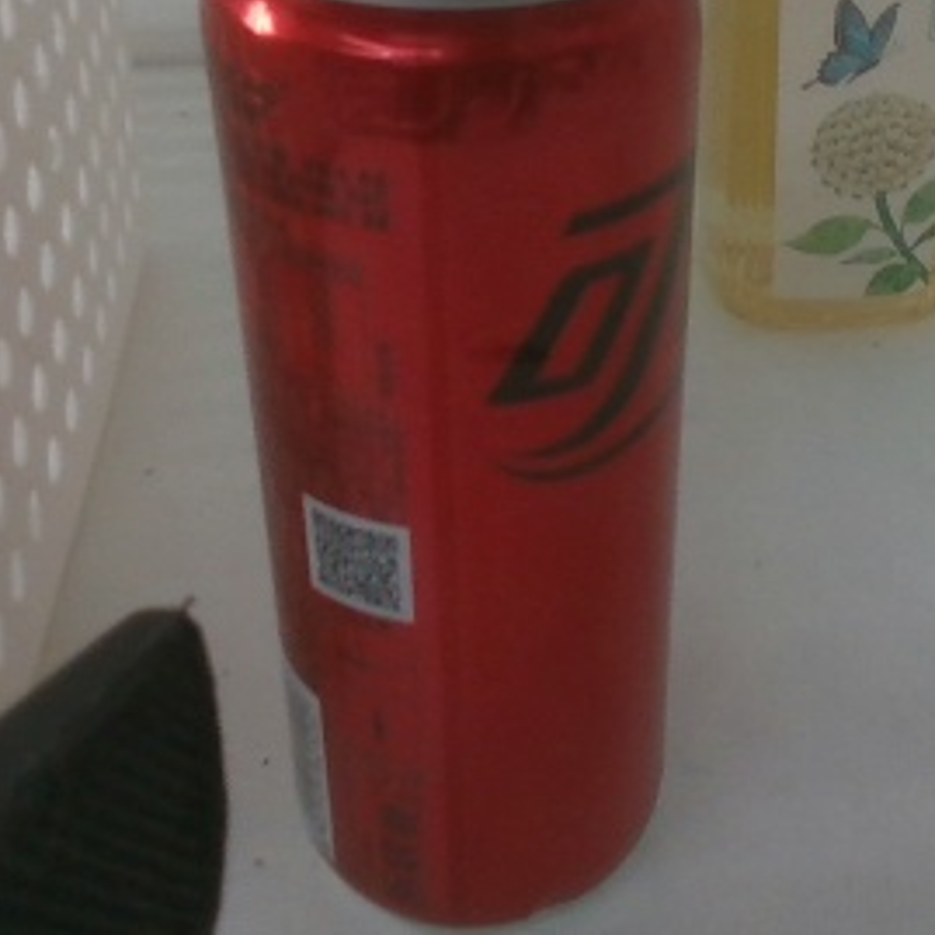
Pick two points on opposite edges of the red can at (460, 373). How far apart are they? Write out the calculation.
Real size ~ 5.1 cm
Opposite edges: (251, 373), (679, 373)
Size in pixels = 679 - 251 = 428 px
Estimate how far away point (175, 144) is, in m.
0.47
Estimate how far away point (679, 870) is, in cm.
25.2
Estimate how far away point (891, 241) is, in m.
0.36
